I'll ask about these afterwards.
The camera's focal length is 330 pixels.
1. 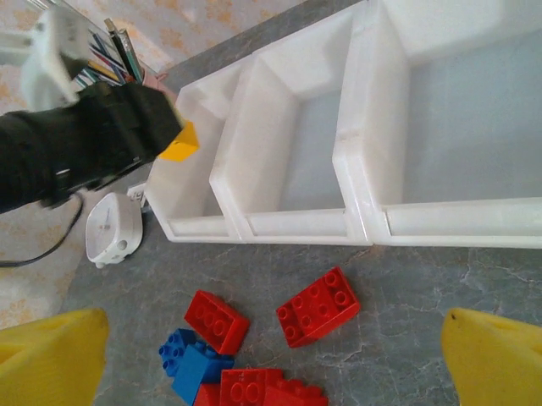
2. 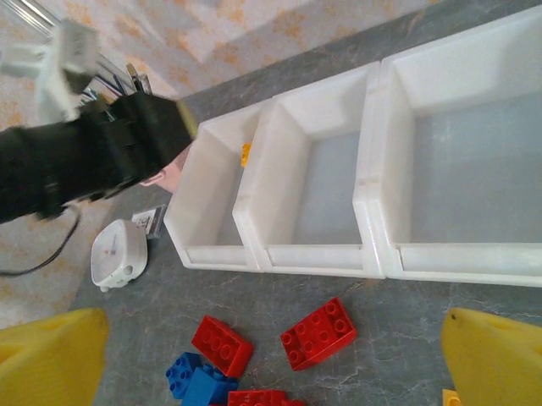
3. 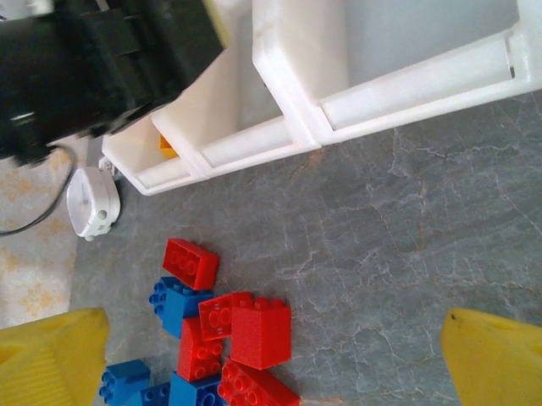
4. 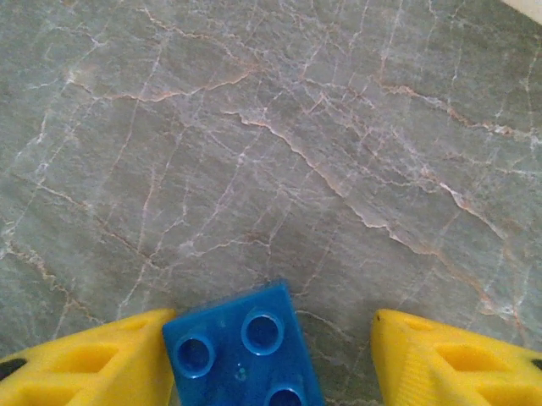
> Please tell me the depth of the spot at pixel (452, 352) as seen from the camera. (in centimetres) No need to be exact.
roughly 7 cm
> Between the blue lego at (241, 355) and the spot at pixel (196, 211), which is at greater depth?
the spot at pixel (196, 211)
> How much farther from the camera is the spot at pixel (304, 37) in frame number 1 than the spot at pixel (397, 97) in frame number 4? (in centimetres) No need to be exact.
19 cm
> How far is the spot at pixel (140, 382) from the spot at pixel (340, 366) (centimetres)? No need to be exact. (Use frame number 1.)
roughly 24 cm
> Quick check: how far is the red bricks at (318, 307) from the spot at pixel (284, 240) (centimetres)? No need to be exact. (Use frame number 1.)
roughly 6 cm
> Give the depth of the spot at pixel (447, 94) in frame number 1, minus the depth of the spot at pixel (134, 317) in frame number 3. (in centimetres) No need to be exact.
-15 cm
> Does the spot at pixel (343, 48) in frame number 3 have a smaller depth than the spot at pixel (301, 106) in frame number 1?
yes
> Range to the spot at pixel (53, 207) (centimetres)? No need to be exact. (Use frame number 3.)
roughly 64 cm
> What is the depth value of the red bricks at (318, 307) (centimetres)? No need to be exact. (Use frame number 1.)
roughly 24 cm
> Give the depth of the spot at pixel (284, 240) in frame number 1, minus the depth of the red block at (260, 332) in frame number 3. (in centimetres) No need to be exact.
5 cm
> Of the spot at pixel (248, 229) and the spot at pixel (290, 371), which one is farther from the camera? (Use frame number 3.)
the spot at pixel (248, 229)
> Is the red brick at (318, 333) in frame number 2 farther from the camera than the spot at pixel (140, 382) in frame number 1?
no
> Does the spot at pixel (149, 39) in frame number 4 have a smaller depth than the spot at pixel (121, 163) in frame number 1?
yes
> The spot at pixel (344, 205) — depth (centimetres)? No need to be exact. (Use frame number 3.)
roughly 23 cm
